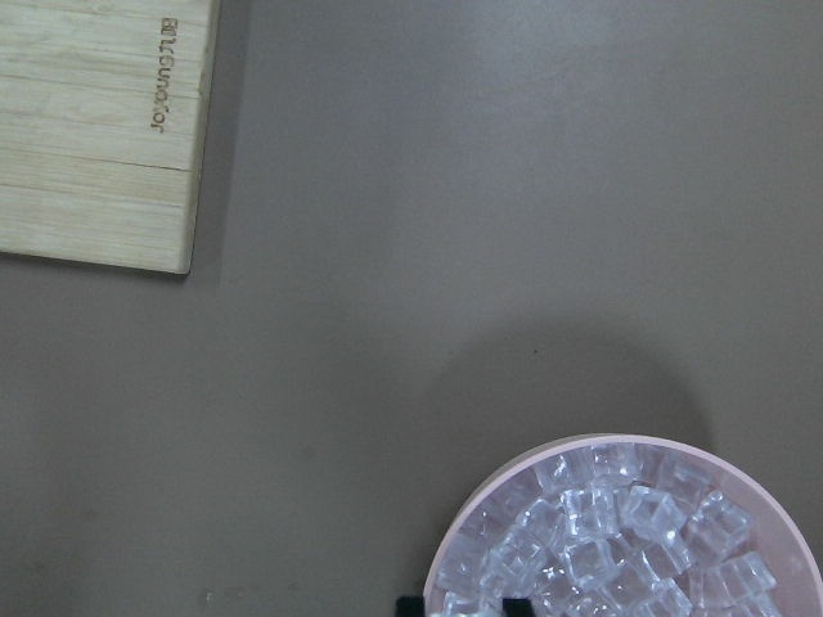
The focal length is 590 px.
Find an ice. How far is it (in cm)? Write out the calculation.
Pixel: (652, 514)
Opposite edges: (624, 505), (681, 524)
Apparent size = √((681 − 624)² + (524 − 505)²) = 60 px
True size ≈ 3.3 cm
Depth = focal length × true size / apparent size = 590 × 3.3 / 60 = 32.5 cm
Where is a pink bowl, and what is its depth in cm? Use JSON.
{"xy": [781, 545], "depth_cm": 29.9}
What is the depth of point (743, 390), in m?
0.377
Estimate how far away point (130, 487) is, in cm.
39.2
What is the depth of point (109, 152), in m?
0.371
